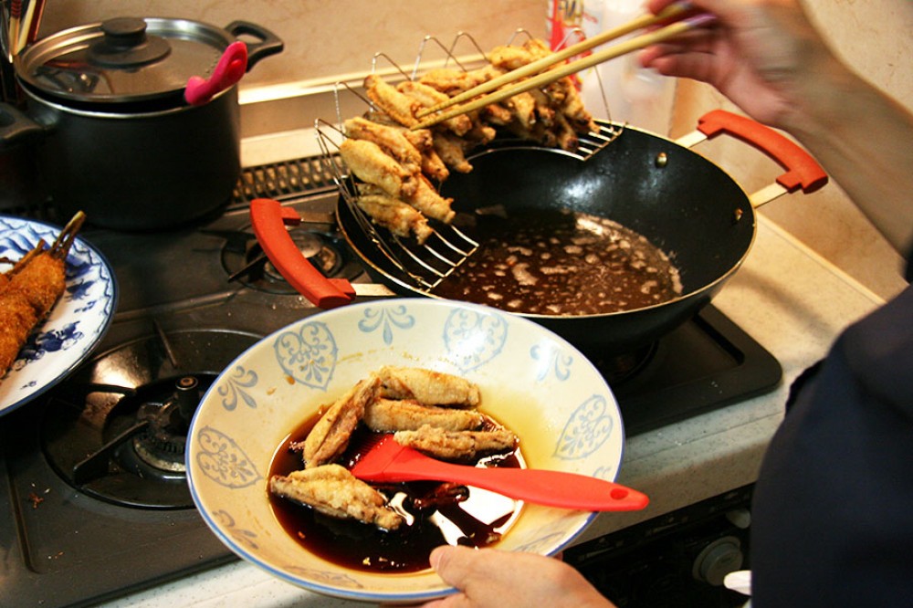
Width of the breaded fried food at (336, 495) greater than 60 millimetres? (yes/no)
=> No
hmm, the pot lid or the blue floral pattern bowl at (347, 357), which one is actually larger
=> The blue floral pattern bowl
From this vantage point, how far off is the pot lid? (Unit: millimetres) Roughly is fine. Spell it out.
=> Nine hundred forty-five millimetres
